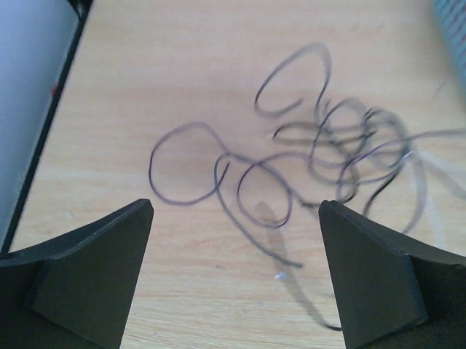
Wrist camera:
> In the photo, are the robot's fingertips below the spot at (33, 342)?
No.
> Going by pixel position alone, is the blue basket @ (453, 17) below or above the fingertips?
Above.
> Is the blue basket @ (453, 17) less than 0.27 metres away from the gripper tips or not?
No.
